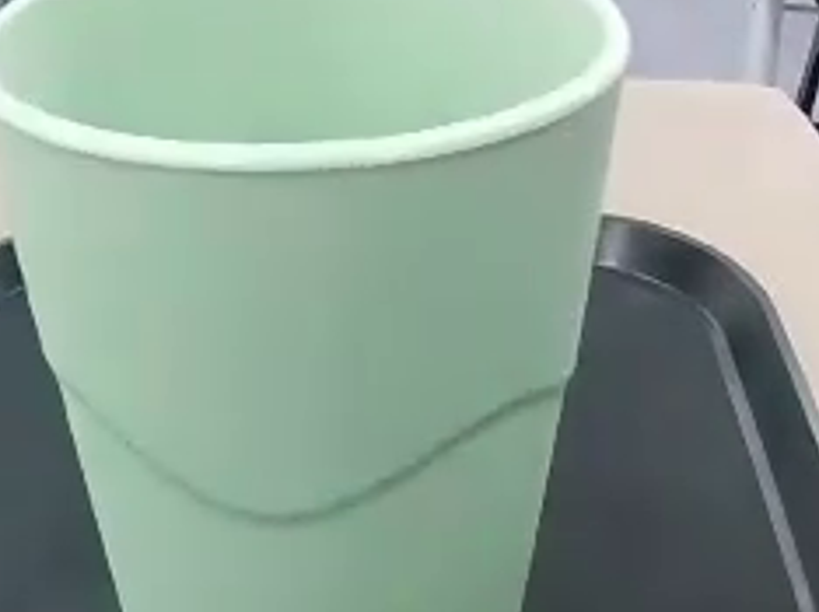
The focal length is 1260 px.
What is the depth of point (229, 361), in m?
0.15
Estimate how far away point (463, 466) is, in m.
0.17
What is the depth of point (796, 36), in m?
2.83
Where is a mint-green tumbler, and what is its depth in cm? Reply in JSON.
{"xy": [302, 159], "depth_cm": 12.8}
